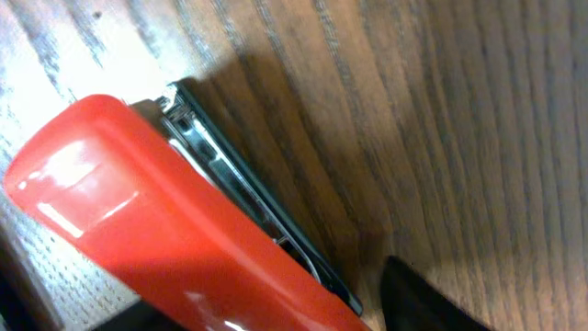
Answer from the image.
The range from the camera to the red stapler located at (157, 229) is 0.045 metres.
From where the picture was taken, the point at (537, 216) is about 0.098 metres away.
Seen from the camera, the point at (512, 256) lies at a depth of 0.104 metres.
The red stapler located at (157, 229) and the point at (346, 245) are 0.068 metres apart.
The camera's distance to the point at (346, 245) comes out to 0.098 metres.
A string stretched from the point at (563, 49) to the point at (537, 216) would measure 0.052 metres.
